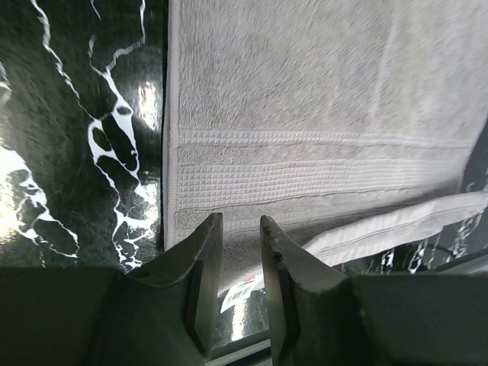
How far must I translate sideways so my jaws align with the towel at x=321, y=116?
right: 2.4 inches

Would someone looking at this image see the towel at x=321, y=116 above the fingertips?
yes

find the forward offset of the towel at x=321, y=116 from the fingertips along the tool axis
4.2 inches

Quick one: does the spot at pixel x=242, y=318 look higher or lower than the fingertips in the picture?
lower

